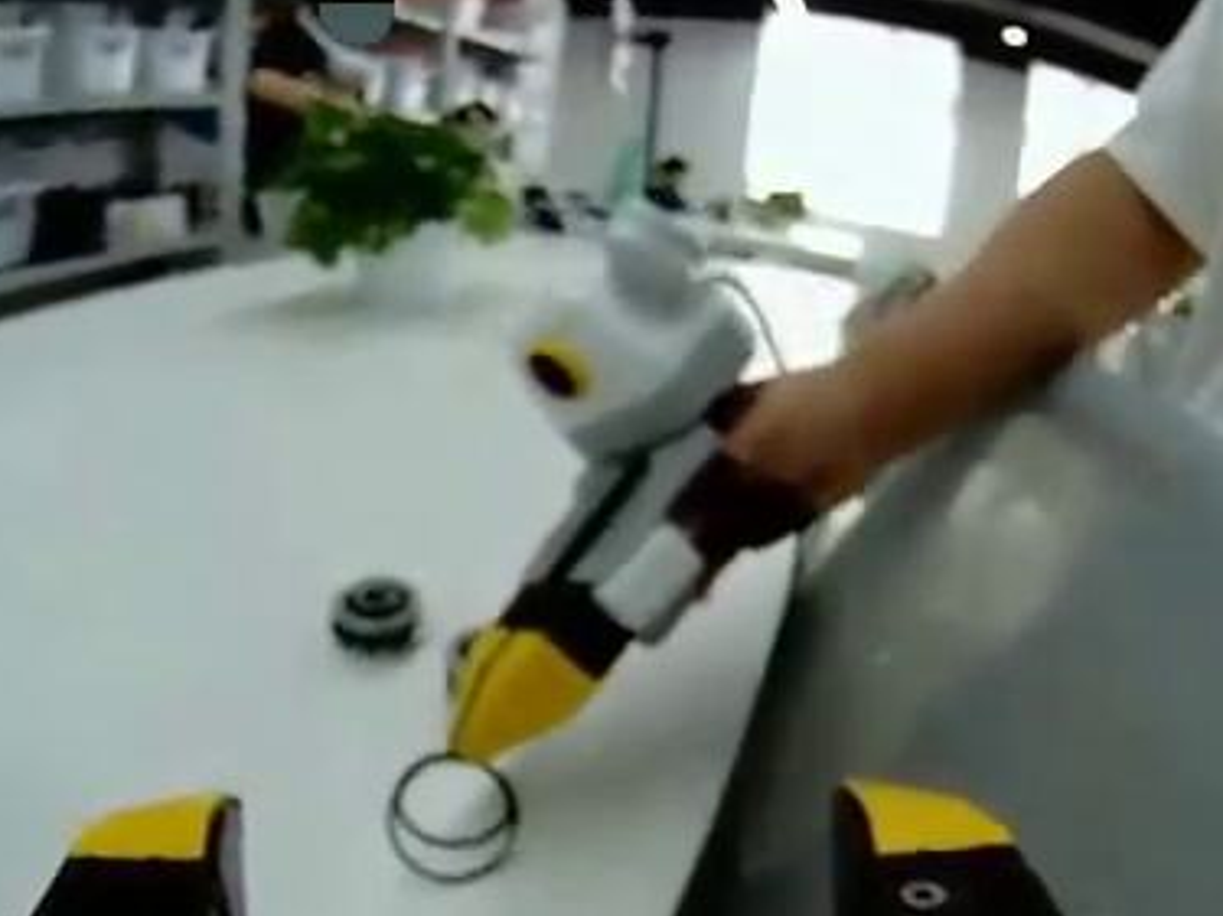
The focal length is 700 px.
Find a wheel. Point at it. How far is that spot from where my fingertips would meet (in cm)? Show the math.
Where the fingertips would meet: pixel (541, 802), depth ≈ 11.6 cm
Wheel: pixel (379, 614), depth ≈ 30.1 cm
Ahead = object depth − fingertip depth = 30.1 − 11.6 = 18.5 cm
Right of the fingertips ≈ -6.7 cm
Down from the fingertips ≈ 0.3 cm
Distance = √(ahead² + right² + down²) = √(18.5² + (-6.7)² + 0.3²) = 19.7 cm
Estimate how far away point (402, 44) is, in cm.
322.6
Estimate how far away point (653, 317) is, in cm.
22.7
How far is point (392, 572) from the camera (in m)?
0.363
